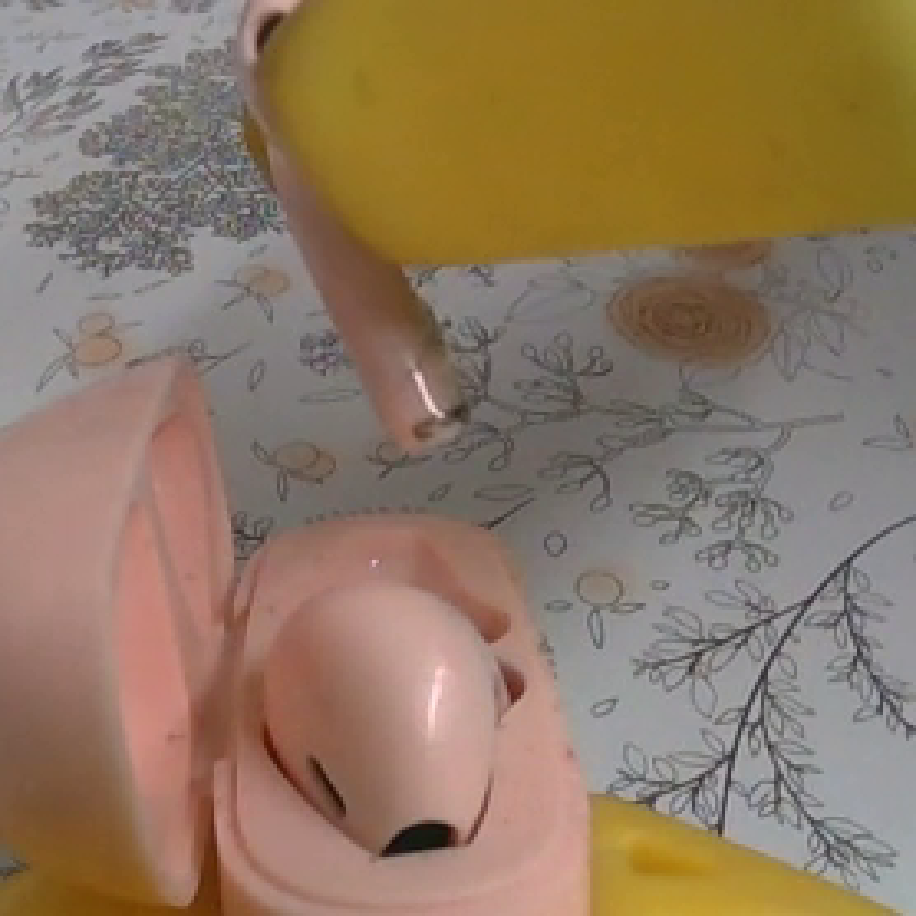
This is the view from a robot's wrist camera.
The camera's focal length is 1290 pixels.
Prompt: Hey, the place where the seated earbud near (x=370, y=726) is: how would the held earbud near (x=367, y=298) have to move to get there, in the camera's left/right, up/down and forward/back?
Response: Right: 0.0 centimeters, down: 2.3 centimeters, back: 1.9 centimeters.

Prompt: Estimate the width of the seated earbud near (x=370, y=726): is it above 3 centimeters?
Response: No.

